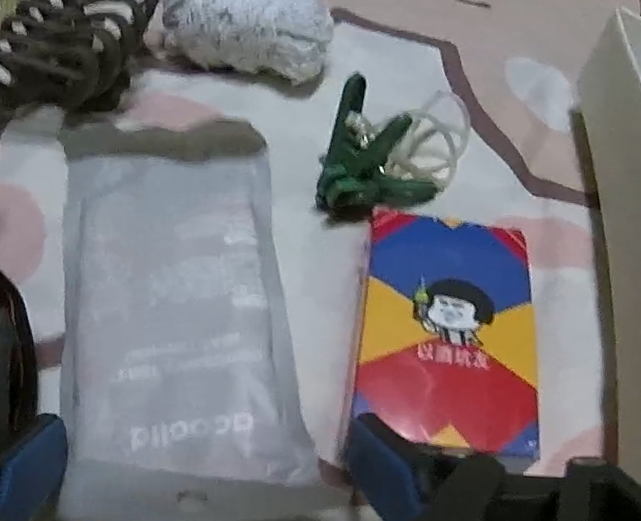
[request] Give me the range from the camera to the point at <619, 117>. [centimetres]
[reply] 22.6 centimetres
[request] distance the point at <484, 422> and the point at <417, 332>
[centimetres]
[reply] 3.4 centimetres
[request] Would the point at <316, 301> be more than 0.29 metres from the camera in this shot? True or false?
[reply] false
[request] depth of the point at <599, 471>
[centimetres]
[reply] 8.4 centimetres
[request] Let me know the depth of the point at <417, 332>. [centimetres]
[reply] 18.2 centimetres
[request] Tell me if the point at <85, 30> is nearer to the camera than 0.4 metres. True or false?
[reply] true
